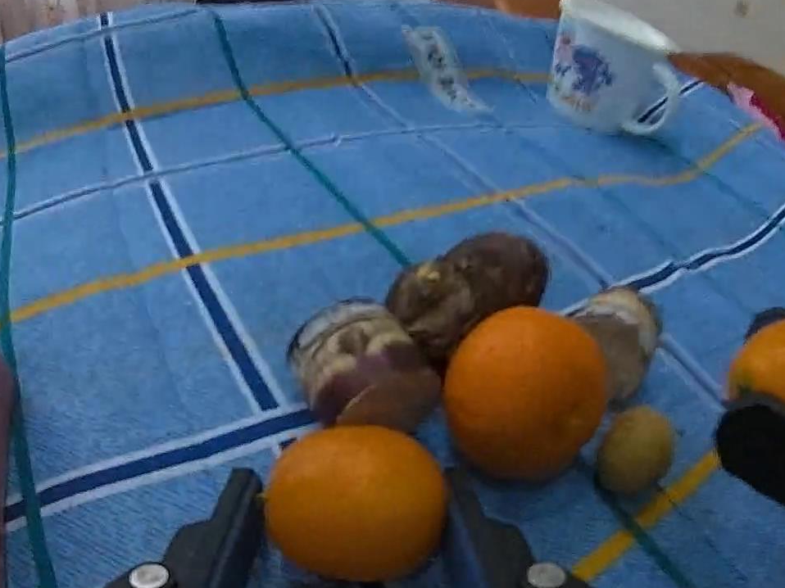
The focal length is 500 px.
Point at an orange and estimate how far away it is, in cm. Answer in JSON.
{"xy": [528, 377], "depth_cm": 11.4}
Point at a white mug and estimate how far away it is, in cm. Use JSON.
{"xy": [605, 52], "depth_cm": 28.6}
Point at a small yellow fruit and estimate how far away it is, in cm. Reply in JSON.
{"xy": [637, 447], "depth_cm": 12.5}
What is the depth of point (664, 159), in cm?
32.1
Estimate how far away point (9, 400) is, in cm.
13.5
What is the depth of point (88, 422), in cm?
13.7
